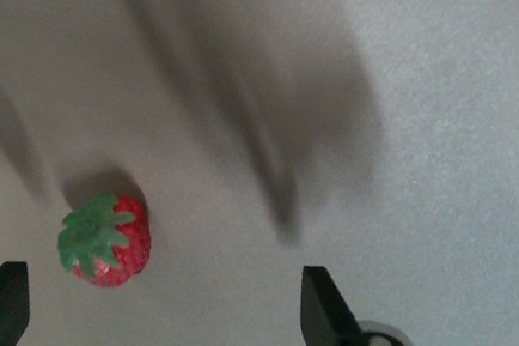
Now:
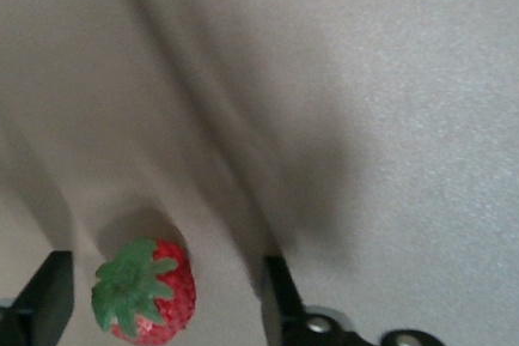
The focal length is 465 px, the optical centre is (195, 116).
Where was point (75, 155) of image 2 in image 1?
[51, 111]
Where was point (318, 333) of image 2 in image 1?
on the gripper
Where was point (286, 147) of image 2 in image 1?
[237, 116]
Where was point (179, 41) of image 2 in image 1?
[148, 17]
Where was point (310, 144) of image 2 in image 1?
[257, 114]
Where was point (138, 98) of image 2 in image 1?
[109, 65]
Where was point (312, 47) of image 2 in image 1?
[264, 31]
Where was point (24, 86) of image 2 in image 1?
[6, 47]
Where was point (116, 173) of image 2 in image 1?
[87, 129]
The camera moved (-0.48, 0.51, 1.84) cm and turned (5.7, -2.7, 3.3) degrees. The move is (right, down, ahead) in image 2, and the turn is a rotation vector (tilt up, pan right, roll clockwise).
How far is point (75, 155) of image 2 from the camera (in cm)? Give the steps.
Match in image 1: (51, 111)
Lens distortion: small
With the camera's turn undone = (51, 111) rotated by (-5.7, 2.7, -3.3) degrees = (75, 165)
Parallax in y = 165 − 155 = 10 px
Pixels from centre = 165 − 116 = 49 px
Depth = (focal length × move down − pixels from centre × move ahead) ÷ parallax = (465 × 0.51 − 49 × 1.84) ÷ 10 = (237.15 − 90.16) ÷ 10 = 146.99 ÷ 10 = 14.7 cm
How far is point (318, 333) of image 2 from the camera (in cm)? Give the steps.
Match in image 1: it moves with the camera, so can't triangulate
Depth by eye ≈ 10.9 cm
